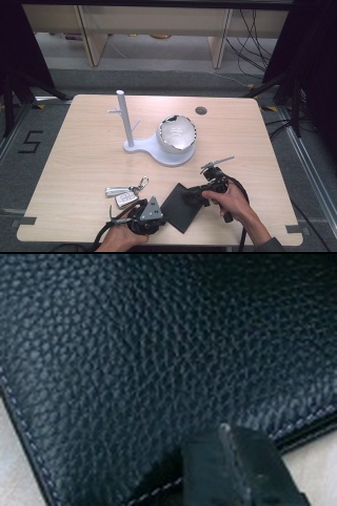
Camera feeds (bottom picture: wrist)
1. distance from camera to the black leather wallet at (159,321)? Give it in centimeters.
11.1 centimeters
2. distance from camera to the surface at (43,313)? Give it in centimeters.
11.3 centimeters
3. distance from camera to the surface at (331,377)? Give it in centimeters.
12.2 centimeters
